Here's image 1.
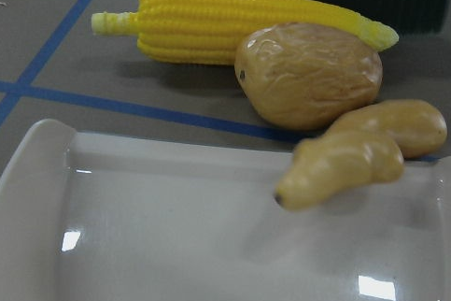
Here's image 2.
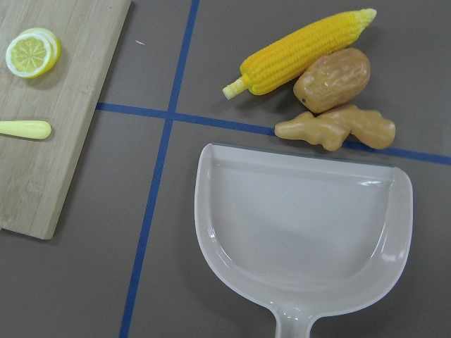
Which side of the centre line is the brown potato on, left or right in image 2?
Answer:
Right.
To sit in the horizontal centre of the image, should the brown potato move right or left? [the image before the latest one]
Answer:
Left.
